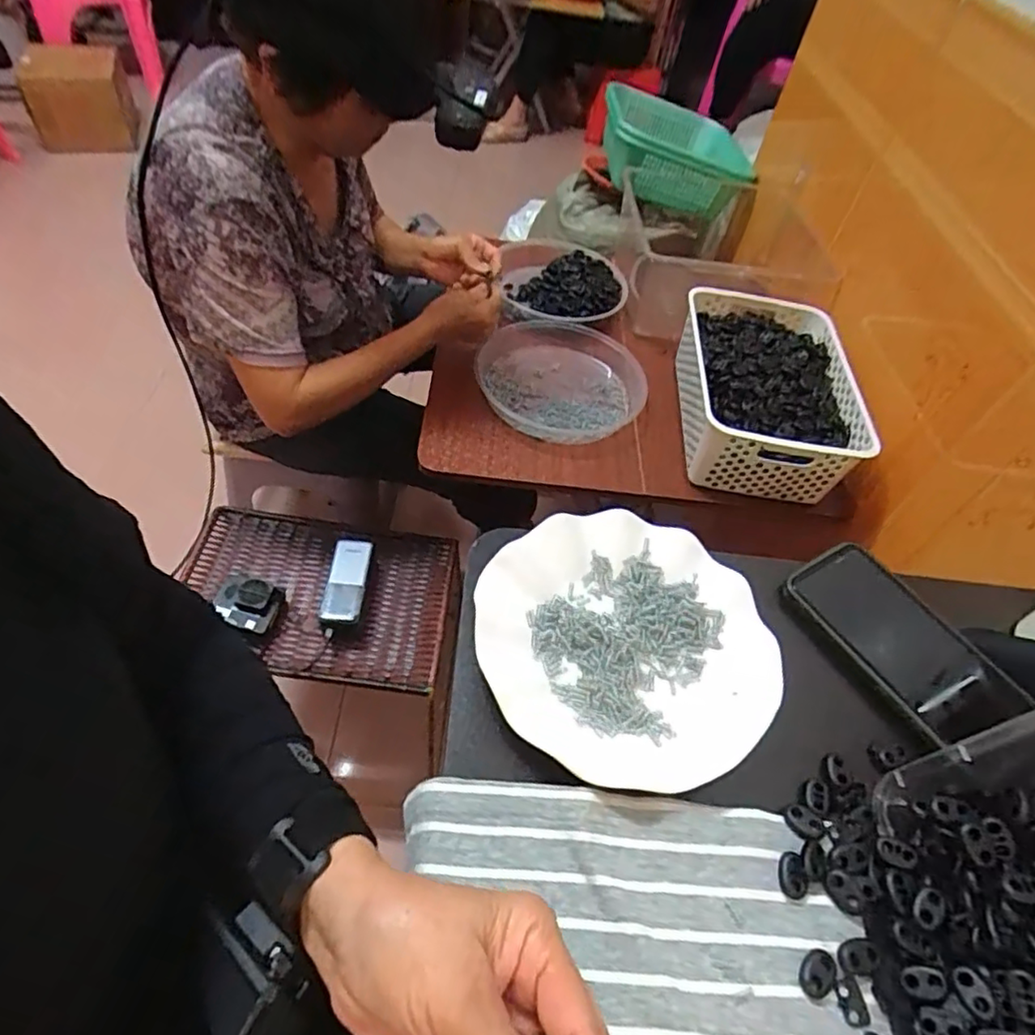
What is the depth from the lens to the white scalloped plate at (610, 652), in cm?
39.2
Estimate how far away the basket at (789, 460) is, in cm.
84.9
